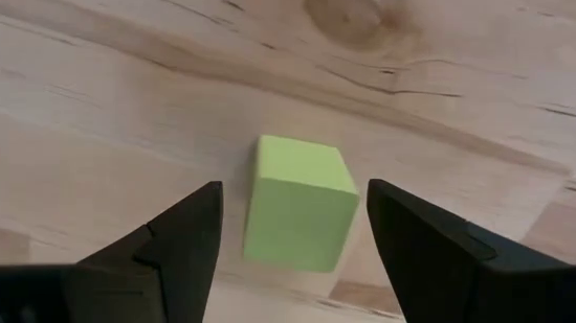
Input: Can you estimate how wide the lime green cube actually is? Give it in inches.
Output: 1.2 inches
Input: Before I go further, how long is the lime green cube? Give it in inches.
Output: 1.7 inches
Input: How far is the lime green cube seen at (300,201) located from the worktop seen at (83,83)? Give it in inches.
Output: 3.3 inches
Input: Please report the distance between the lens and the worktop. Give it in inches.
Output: 4.5 inches
